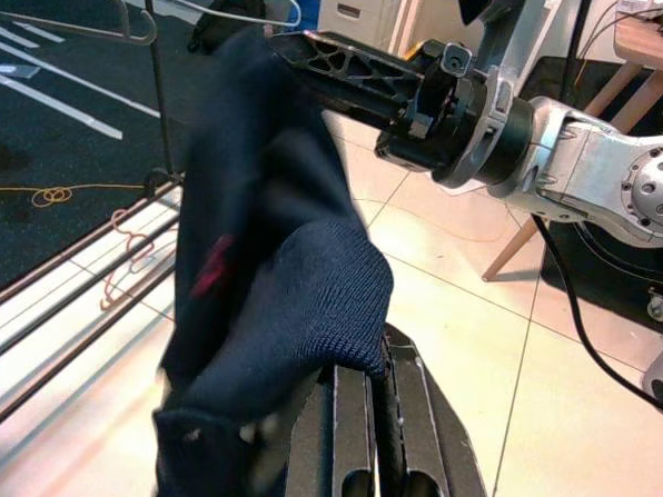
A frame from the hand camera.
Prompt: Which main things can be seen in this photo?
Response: Dark fabric, robot arm, grippers, metal rack, tiled floor, cables

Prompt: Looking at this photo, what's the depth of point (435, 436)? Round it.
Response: 7 centimetres or so.

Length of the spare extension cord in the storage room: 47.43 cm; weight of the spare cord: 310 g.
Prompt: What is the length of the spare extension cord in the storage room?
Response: The spare extension cord is 47.43 cm long.

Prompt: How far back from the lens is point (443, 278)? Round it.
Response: Point (443, 278) sits about 124 centimetres away.

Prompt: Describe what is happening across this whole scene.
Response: A dark navy piece of fabric is held up near the camera by a black gripper, with a second gripper on a silver robot arm reaching in at the upper right. Behind them are a metal rack, pale floor tiles and a dark floor area with white stripes.

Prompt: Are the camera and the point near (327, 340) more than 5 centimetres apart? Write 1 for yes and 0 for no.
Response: 1

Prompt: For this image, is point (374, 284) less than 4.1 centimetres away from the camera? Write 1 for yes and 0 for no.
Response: 0

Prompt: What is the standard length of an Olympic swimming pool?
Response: An Olympic swimming pool is 50 metres long.

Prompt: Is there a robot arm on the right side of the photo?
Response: Yes, a silver and black robot arm is on the right.

